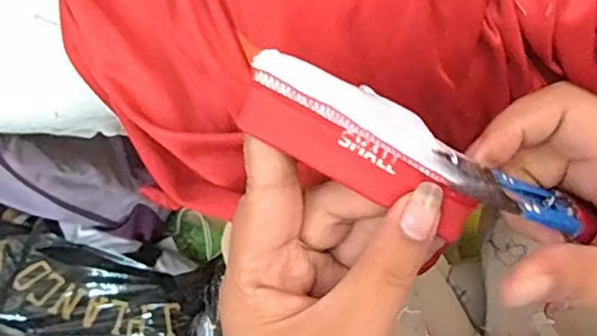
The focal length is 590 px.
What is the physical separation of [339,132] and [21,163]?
26.12 inches

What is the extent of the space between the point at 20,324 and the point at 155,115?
2.607ft

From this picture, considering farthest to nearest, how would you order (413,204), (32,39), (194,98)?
(32,39), (194,98), (413,204)

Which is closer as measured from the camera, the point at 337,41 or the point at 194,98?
the point at 337,41

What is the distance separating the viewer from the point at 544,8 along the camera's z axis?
0.922ft

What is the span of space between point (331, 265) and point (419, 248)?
0.138 ft

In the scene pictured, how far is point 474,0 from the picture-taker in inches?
10.39

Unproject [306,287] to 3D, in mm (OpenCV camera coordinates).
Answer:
(4, 44, 222)

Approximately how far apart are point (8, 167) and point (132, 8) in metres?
0.543

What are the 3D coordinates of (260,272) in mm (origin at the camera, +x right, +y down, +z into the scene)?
(-12, 37, 213)

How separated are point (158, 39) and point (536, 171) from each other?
19.2cm

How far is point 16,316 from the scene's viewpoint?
0.973 m

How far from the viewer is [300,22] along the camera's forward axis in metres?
0.262

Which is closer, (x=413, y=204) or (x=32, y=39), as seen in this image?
(x=413, y=204)

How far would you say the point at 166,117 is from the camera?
0.296m

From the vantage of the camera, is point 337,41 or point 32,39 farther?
point 32,39

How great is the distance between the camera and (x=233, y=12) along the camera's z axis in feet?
0.907

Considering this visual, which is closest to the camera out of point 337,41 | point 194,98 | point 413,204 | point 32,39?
point 413,204

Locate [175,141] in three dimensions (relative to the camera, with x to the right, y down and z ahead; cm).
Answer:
(-5.5, -1.2, 28.8)

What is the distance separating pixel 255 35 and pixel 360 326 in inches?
5.58

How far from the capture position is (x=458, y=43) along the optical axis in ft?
0.907

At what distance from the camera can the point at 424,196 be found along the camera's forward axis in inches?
7.93

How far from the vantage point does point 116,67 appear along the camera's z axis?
295 mm
